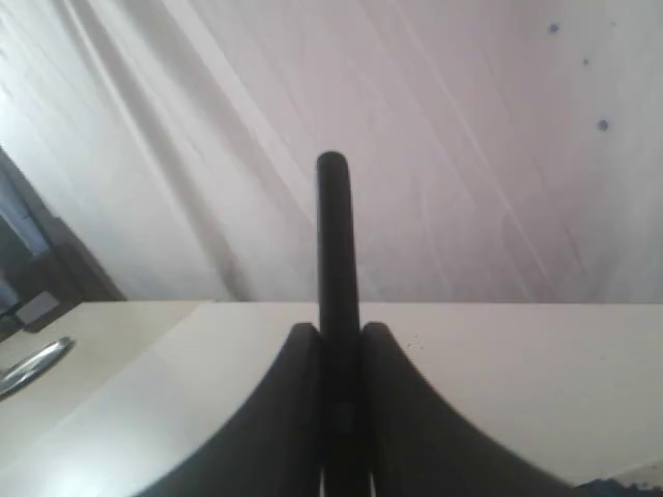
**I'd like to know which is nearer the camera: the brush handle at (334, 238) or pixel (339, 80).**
The brush handle at (334, 238)

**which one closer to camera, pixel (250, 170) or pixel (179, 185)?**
Pixel (250, 170)

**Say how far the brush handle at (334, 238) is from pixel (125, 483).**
About 681mm

